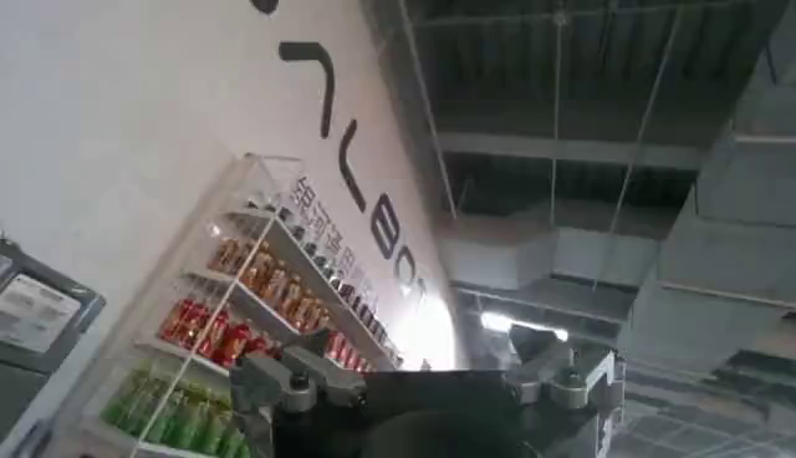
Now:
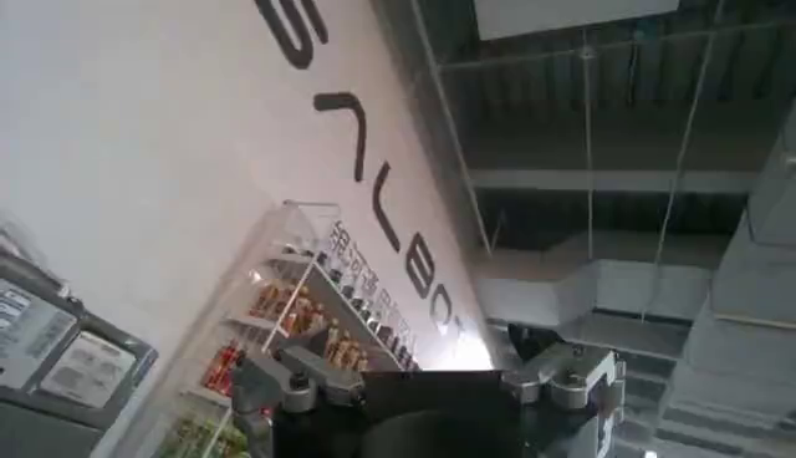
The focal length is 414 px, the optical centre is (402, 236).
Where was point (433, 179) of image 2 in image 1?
[401, 140]
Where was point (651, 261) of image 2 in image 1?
[606, 231]
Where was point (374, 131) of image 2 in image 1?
[343, 86]
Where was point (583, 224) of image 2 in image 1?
[546, 192]
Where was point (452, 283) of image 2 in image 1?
[416, 244]
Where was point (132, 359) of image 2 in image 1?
[77, 304]
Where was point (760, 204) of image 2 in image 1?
[708, 180]
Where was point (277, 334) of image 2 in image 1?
[237, 288]
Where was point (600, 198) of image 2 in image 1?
[563, 167]
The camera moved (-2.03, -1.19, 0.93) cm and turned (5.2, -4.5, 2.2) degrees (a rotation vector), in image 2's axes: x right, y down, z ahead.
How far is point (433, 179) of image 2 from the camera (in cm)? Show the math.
Match in image 1: (401, 140)
Lens distortion: small
Corrected for the turn = (401, 140) rotated by (-5.2, 4.5, -2.2) degrees = (430, 178)
Parallax in x = 430 - 433 = -3 px, too small to triangulate
Depth by eye ~ 372.3 cm
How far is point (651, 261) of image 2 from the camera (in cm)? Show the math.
Match in image 1: (606, 231)
Lens distortion: small
Corrected for the turn = (606, 231) rotated by (-5.2, 4.5, -2.2) degrees = (649, 260)
Parallax in x = 649 - 651 = -2 px, too small to triangulate
Depth by eye ~ 407.3 cm
